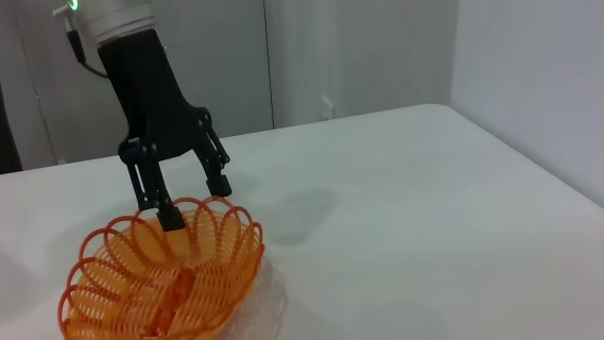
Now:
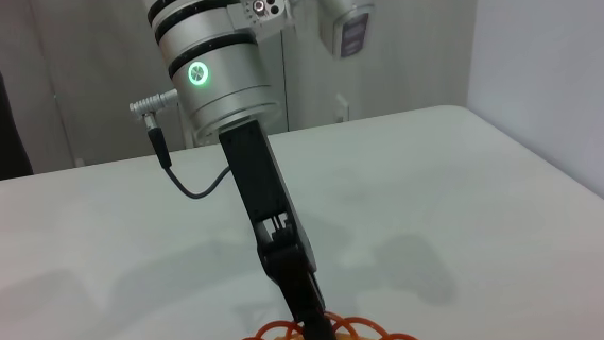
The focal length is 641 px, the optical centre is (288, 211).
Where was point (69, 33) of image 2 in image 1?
[53, 33]
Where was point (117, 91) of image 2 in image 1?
[101, 92]
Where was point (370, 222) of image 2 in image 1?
[350, 219]
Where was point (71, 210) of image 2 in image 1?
[48, 207]
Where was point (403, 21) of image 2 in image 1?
[387, 22]
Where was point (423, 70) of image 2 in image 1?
[406, 71]
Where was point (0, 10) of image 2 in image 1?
out of view
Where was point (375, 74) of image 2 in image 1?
[359, 75]
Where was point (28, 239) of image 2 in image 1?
[3, 235]
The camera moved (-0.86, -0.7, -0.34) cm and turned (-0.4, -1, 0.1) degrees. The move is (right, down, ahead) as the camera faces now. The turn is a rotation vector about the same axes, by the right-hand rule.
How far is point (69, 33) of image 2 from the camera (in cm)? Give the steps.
In image 1: (53, 33)
Lens distortion: small
Corrected for the turn = (53, 33) rotated by (0.4, 1, -0.1) degrees = (65, 30)
Disparity in x = 65 - 69 = -4 px, too small to triangulate
Depth ≈ 160.0 cm
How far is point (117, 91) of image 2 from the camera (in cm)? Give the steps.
In image 1: (101, 92)
Lens distortion: small
Corrected for the turn = (101, 92) rotated by (0.4, 1, -0.1) degrees = (113, 88)
Disparity in x = 113 - 117 = -4 px, too small to triangulate
Depth ≈ 169.9 cm
